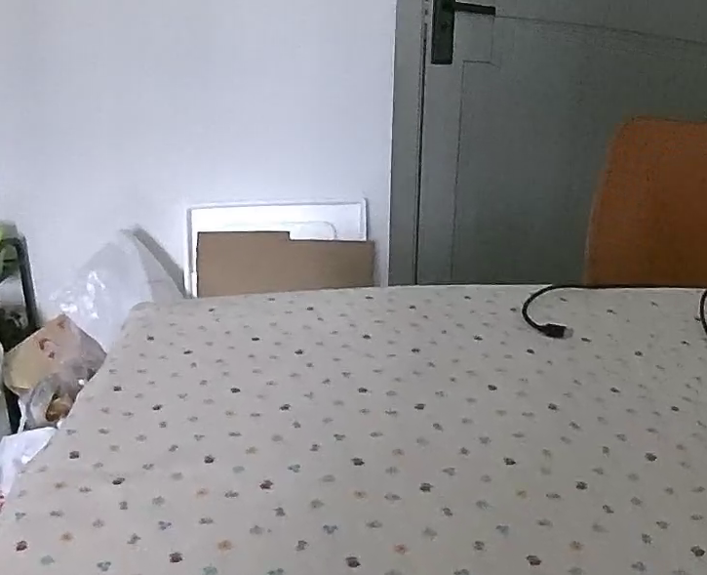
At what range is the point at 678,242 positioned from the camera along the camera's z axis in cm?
84.1

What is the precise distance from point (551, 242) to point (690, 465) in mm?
1542

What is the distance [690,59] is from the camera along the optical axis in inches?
68.10

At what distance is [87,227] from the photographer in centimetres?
185.5

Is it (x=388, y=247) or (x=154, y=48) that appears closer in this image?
(x=154, y=48)

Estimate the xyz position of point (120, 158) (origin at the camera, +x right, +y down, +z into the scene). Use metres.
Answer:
(-0.604, -0.346, 1.804)

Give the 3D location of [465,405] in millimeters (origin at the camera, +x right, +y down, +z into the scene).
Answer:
(74, 78, 475)

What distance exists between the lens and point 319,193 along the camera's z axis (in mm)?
1856

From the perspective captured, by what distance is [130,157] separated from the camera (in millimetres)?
1804

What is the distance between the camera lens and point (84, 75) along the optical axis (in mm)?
1726

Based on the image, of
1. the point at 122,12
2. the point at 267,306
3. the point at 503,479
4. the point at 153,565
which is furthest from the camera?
the point at 122,12

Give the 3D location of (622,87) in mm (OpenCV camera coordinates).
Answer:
(677, -543, 1759)

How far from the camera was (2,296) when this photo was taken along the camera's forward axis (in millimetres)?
1808

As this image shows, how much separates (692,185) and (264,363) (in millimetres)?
618

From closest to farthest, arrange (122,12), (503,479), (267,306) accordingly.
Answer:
(503,479), (267,306), (122,12)

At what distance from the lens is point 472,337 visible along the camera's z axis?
0.58 m

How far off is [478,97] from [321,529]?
1564mm

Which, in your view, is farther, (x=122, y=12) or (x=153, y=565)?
(x=122, y=12)

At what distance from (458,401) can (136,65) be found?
1539 mm

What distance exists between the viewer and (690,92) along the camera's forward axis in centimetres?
175.9

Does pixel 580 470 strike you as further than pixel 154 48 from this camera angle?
No

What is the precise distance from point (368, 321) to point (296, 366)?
0.324 ft

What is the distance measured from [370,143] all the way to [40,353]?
97.2cm
